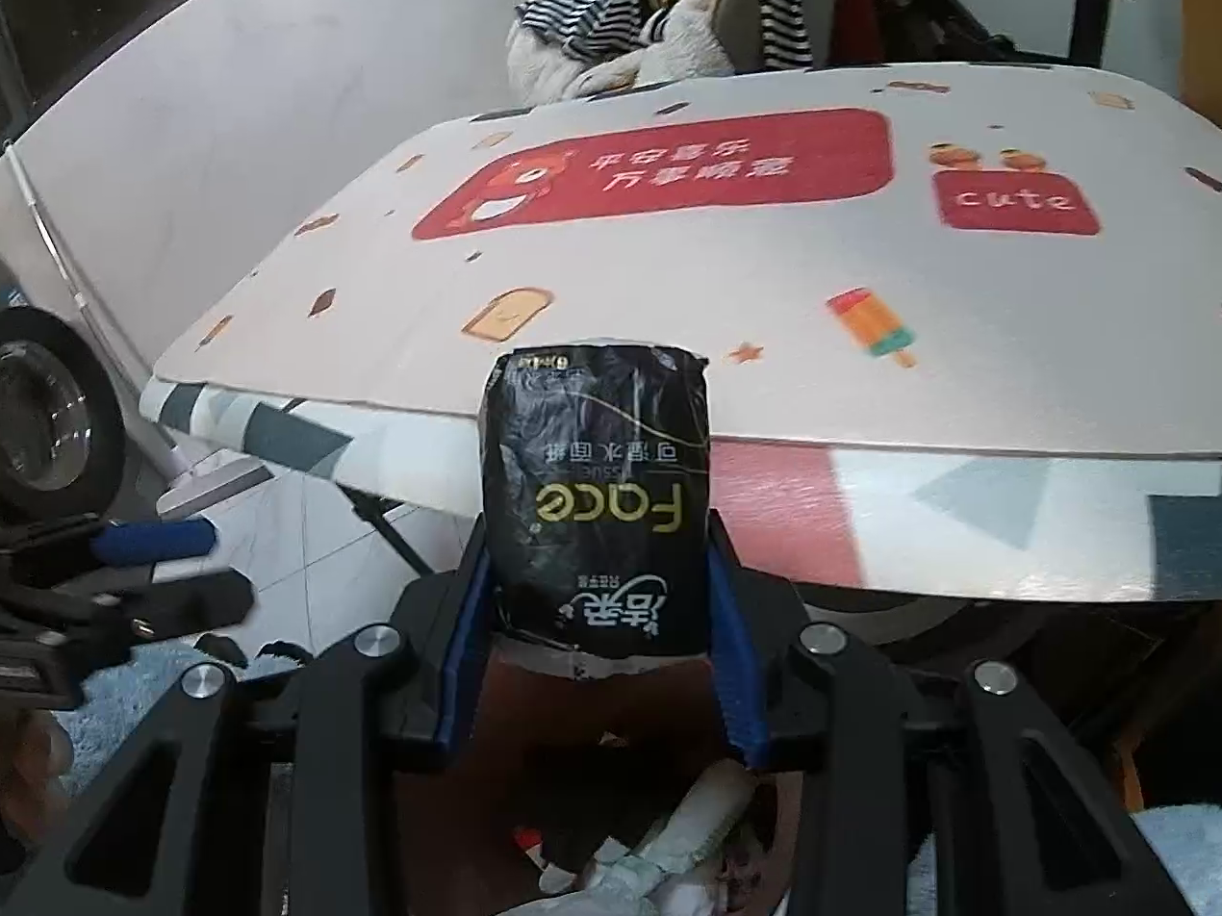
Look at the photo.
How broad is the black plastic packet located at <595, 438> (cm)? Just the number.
4.1
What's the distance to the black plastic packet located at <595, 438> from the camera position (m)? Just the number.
0.106
